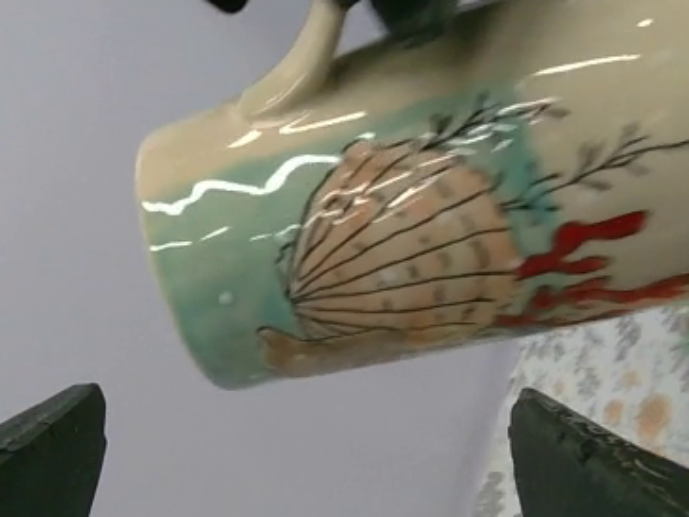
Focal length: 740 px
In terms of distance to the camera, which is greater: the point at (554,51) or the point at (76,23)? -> the point at (76,23)
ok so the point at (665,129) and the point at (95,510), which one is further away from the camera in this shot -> the point at (95,510)
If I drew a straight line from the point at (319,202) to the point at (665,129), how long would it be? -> 0.072 metres
